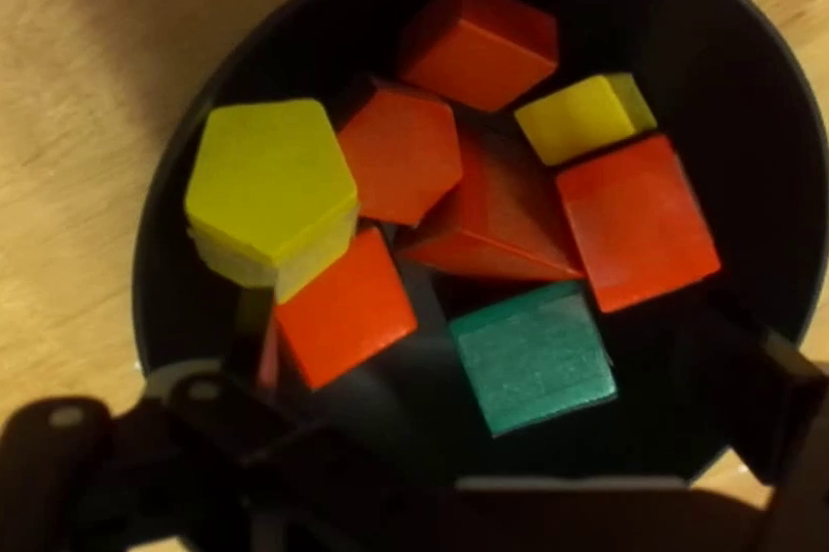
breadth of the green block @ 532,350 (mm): 39
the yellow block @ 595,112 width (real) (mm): 19
